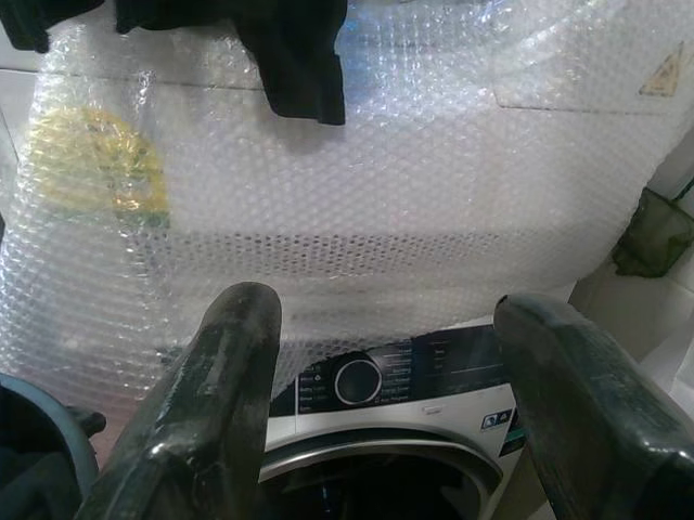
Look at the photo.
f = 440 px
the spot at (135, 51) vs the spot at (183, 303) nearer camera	The spot at (135, 51).
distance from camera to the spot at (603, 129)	354 mm.
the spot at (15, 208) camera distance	283 mm.
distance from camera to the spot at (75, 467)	227 mm.
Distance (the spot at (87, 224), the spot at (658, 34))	426 mm.
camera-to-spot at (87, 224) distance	283 mm.
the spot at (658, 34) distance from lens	320 mm.
